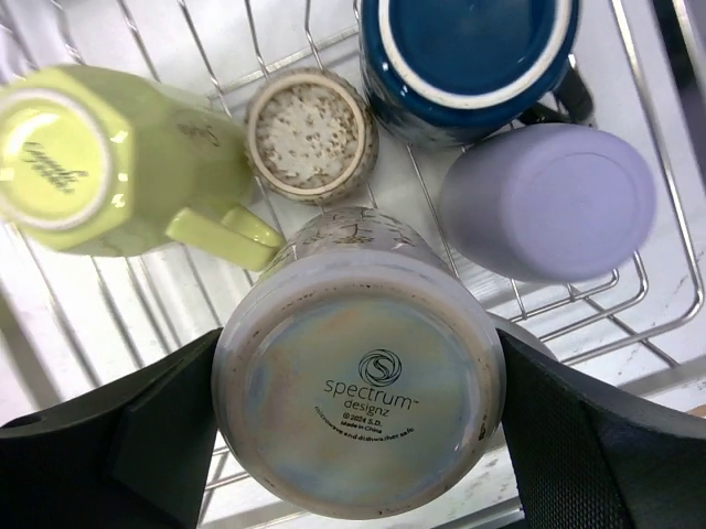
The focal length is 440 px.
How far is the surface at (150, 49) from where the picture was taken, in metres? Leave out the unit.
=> 0.272
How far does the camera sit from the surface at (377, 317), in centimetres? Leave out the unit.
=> 10.4
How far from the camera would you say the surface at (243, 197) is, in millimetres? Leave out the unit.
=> 243
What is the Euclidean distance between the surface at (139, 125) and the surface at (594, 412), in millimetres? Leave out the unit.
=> 159
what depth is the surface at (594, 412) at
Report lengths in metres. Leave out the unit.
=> 0.074
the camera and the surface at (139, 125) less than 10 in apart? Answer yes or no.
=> yes
